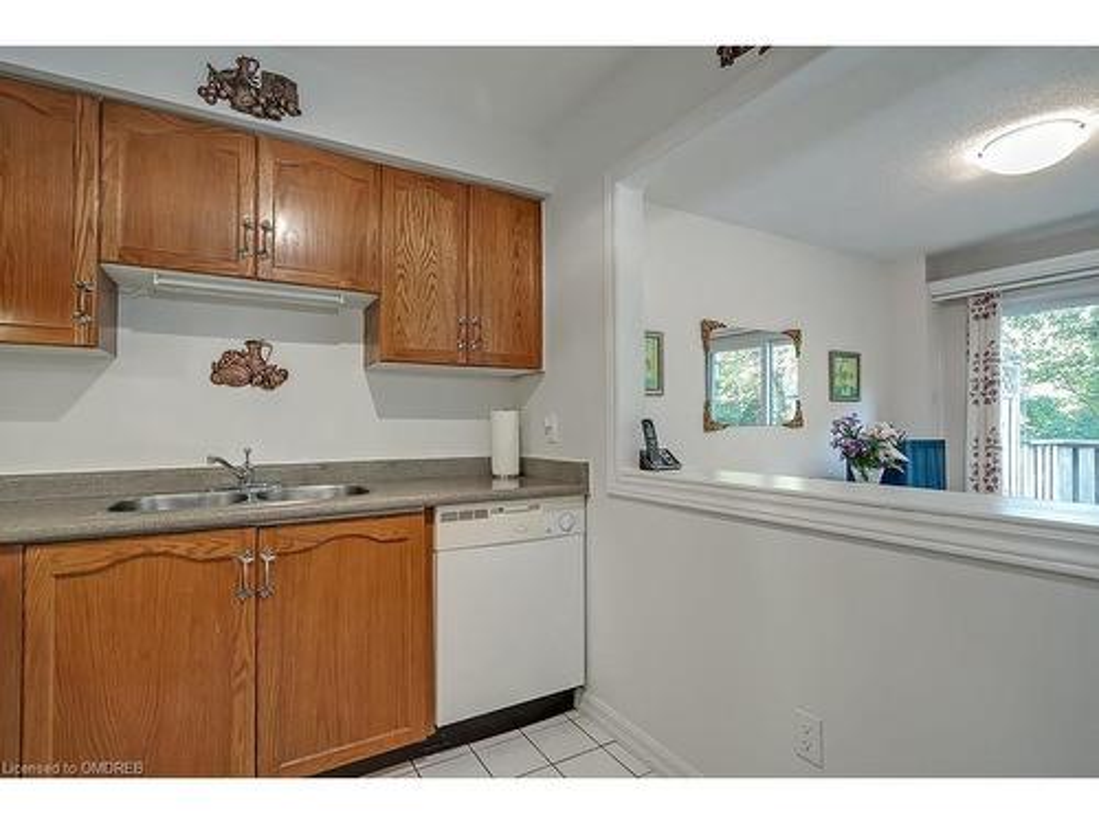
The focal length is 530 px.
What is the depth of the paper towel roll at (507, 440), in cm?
234.8
